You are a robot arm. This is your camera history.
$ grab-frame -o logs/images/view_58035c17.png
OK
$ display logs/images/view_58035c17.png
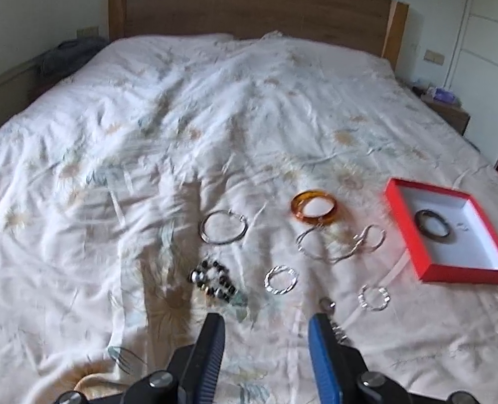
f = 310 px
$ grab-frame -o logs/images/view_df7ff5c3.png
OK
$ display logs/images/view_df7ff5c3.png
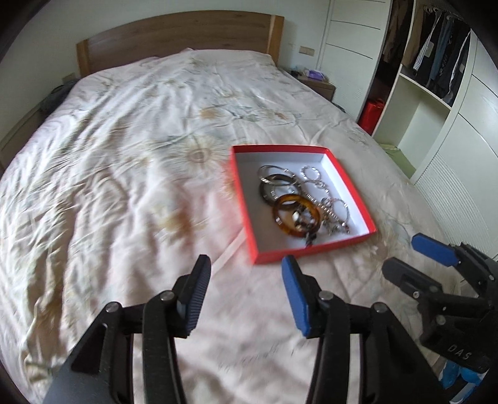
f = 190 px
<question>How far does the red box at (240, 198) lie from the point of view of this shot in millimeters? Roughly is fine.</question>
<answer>about 266 millimeters</answer>
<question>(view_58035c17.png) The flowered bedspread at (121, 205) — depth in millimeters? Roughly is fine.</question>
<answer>about 454 millimeters</answer>
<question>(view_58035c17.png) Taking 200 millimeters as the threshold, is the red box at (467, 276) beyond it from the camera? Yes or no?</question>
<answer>yes</answer>
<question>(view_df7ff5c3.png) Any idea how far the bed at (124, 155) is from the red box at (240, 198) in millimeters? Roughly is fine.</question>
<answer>about 296 millimeters</answer>
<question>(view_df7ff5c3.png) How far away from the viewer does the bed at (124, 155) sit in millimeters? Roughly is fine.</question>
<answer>about 353 millimeters</answer>
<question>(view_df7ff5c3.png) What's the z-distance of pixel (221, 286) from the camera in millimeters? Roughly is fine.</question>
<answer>about 222 millimeters</answer>
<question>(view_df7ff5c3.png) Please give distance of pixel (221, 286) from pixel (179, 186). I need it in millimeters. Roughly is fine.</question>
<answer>about 177 millimeters</answer>
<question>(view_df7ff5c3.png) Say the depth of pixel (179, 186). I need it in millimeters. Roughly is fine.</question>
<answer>about 307 millimeters</answer>
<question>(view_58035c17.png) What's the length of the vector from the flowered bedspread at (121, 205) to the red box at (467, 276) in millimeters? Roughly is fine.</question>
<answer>about 543 millimeters</answer>
